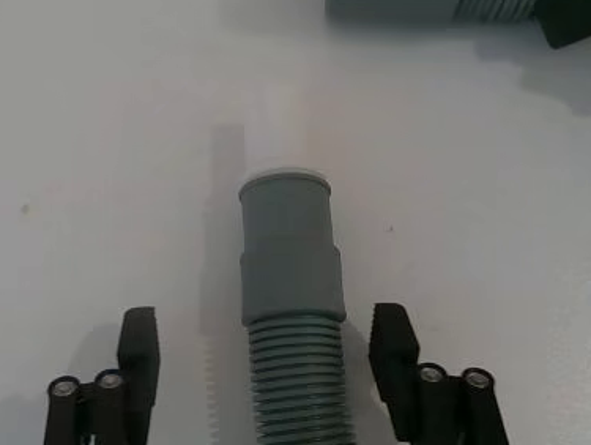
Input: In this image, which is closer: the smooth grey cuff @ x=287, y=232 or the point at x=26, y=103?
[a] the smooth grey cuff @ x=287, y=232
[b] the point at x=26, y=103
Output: a
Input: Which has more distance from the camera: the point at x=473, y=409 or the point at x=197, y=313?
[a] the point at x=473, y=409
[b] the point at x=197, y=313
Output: b
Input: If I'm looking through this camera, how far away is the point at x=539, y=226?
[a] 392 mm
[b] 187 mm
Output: b
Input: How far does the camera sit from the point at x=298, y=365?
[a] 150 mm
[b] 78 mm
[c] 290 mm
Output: a
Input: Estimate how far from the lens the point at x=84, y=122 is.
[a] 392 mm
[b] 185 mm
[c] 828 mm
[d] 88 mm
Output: b
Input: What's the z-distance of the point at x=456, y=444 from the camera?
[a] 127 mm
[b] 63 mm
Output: a
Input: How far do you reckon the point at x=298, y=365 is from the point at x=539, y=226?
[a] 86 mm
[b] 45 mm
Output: a
